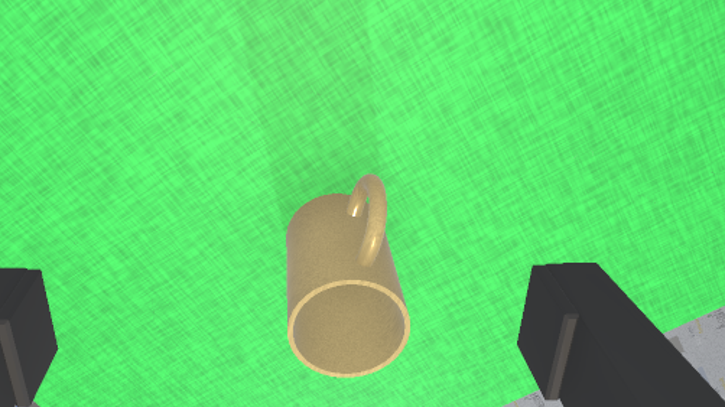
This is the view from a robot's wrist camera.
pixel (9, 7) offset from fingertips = Left 15.6 centimetres, up 0.1 centimetres, forward 29.4 centimetres
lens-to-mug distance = 36.0 centimetres
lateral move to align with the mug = Right 2.5 centimetres
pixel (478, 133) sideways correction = Right 12.1 centimetres
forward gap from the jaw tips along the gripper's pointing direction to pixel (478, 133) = 29.8 centimetres
